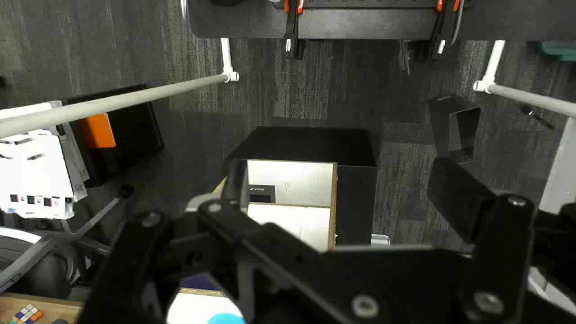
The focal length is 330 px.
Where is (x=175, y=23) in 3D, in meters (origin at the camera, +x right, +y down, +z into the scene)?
(-0.422, -0.524, 1.234)

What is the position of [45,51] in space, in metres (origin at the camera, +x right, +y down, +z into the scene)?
(-1.010, -0.463, 1.374)

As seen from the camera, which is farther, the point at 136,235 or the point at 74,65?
the point at 74,65

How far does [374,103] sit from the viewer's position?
123.6cm

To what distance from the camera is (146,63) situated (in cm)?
130.4

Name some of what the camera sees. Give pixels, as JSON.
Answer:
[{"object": "cup", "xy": [226, 318]}]

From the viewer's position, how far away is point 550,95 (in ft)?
3.76

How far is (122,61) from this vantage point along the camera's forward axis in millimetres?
1320

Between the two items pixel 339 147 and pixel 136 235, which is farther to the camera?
pixel 339 147

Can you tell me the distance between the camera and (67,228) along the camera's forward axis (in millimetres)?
1340

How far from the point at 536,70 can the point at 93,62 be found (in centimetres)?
165.7

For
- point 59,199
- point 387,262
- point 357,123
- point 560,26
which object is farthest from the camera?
point 357,123

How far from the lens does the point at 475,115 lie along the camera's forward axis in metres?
1.14

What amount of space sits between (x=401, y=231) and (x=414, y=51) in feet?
2.31

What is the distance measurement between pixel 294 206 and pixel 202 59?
809 mm

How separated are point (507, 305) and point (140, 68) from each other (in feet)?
4.77

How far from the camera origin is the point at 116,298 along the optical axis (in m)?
0.07

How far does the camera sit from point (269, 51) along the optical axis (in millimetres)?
1241
